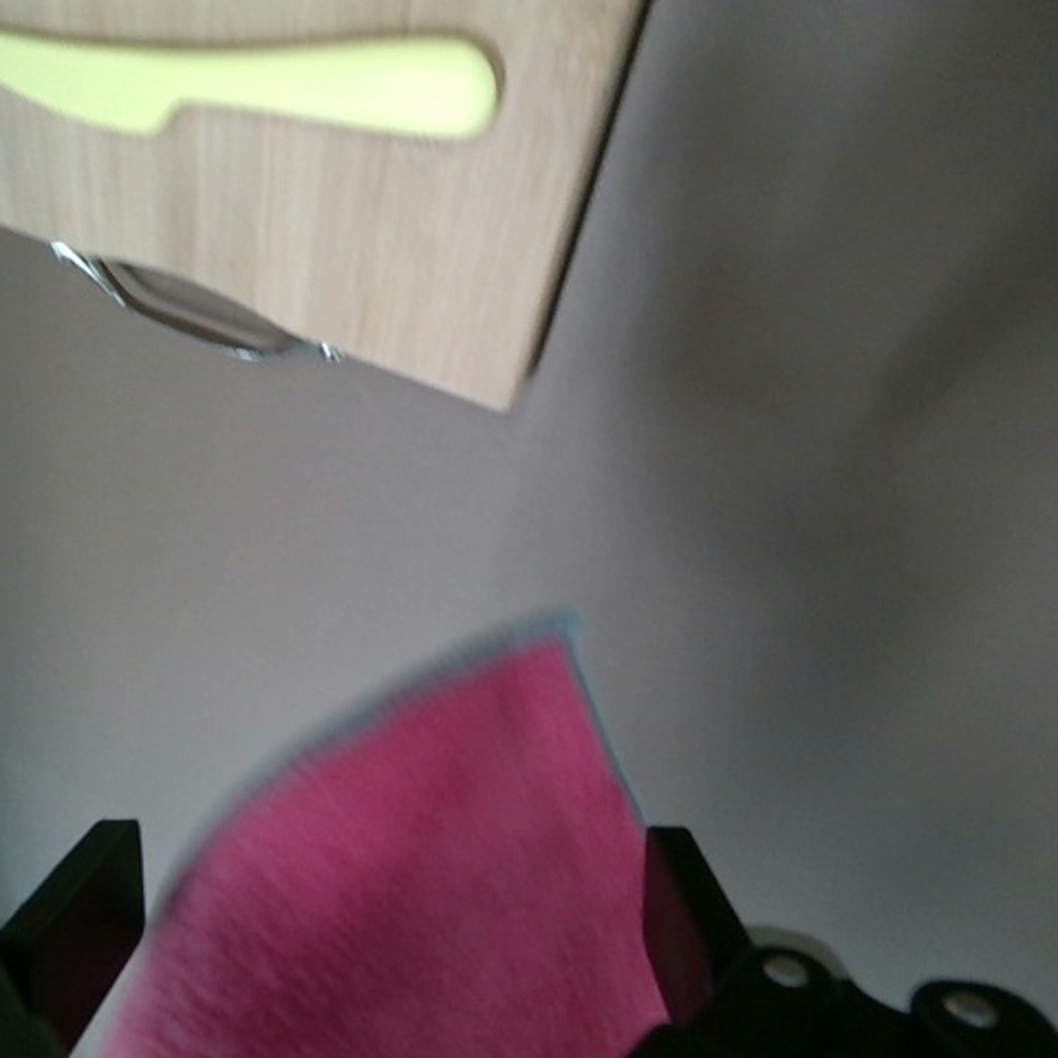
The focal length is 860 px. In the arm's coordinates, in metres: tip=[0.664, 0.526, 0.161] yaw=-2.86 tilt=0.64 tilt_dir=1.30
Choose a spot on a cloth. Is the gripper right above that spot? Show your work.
Cloth: pixel (430, 882)
Spot straight below the gripper: (401, 843)
Error right in the picture ≈ 0.008 m
Error up in the picture ≈ -0.006 m
Picture right, in the arm's axes = (cos(yaw), sin(yaw)) = (cos(-2.86), sin(-2.86)) = (-0.961, -0.278)
Picture up, in the arm's axes = (-sin(yaw), cos(yaw)) = (0.278, -0.961)
Move = error right × picture right + error up × picture up = 0.008 × (-0.961, -0.278) + (-0.006) × (0.278, -0.961) = (-0.009, 0.004) m
Target = tip + move = (0.664, 0.526) + (-0.009, 0.004) = (0.655, 0.530) m
Length of the move = √((-0.009)² + 0.004²) = 0.010 m
Lined up (within 0.02 m)? 0.010 < 0.02, so yes
